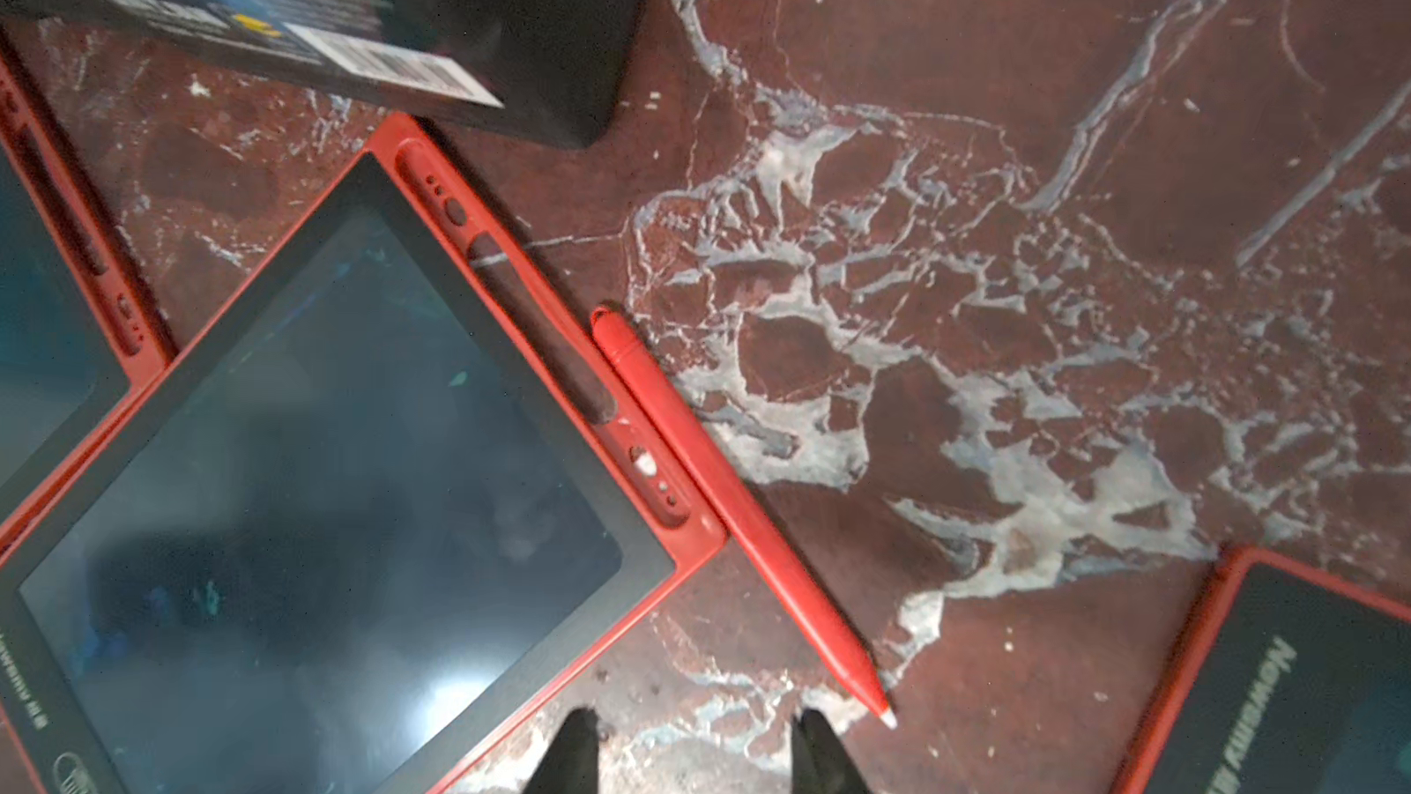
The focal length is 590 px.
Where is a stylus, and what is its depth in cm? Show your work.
Pixel: (820, 620)
Edge pixels: (595, 309), (896, 726)
Apparent span = sqrt((896 - 595)^2 + (726 - 309)^2) = 514 px
Real span: about 11.8 cm
Depth = focal length * real span / apparent span = 590 * 11.8 / 514 = 13.5 cm
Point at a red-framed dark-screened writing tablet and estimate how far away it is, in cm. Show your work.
Pixel: (355, 539)
Edge pixels: (149, 391), (473, 762)
Apparent span = sqrt((473 - 149)^2 + (762 - 391)^2) = 493 px
Real span: about 14.6 cm
Depth = focal length * real span / apparent span = 590 * 14.6 / 493 = 17.5 cm
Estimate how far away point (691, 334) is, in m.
0.152
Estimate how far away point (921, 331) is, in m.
0.140
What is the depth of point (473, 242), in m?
0.166
